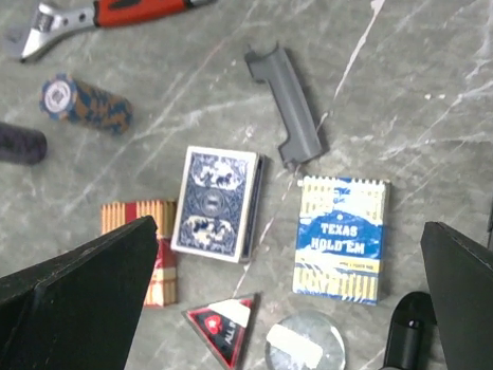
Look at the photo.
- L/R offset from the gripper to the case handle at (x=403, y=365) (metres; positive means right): +0.074
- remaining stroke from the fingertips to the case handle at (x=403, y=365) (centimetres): 2.0
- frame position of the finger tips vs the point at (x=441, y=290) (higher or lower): higher
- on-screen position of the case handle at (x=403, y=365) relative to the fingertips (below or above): below
